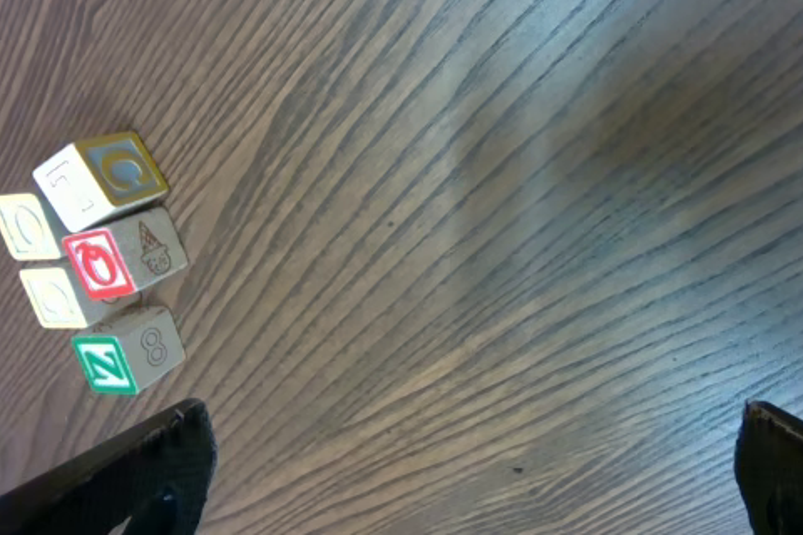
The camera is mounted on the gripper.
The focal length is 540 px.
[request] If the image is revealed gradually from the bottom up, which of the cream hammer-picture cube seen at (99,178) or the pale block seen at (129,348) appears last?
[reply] The cream hammer-picture cube
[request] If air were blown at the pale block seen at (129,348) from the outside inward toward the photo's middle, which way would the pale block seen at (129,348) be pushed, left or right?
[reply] Right
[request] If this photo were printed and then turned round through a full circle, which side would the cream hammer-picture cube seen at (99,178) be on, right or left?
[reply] Left
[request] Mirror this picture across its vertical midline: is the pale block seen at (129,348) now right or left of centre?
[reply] Right
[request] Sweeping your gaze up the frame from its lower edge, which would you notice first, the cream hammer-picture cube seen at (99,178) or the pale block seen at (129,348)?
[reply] The pale block
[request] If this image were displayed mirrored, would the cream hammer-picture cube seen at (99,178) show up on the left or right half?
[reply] Right
